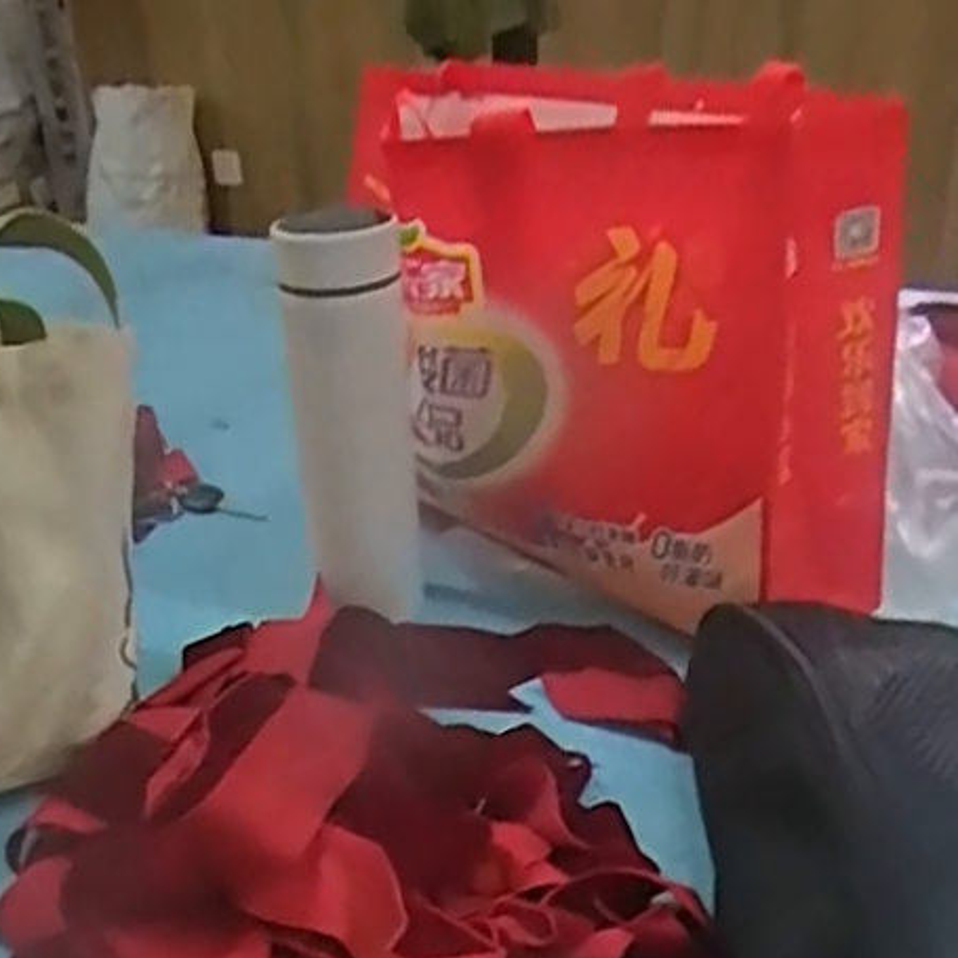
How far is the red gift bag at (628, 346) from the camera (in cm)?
63.8
